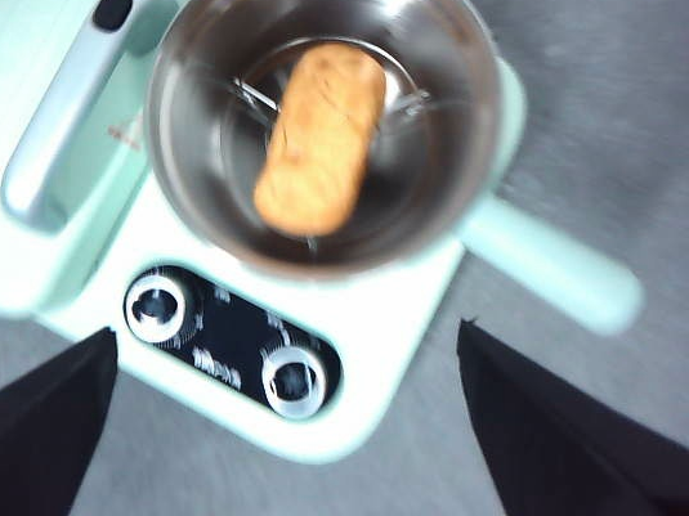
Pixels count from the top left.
<question>How far am I from the orange-brown potato at (322, 138), measured at the fingertips in cm?</question>
<answer>14.1 cm</answer>
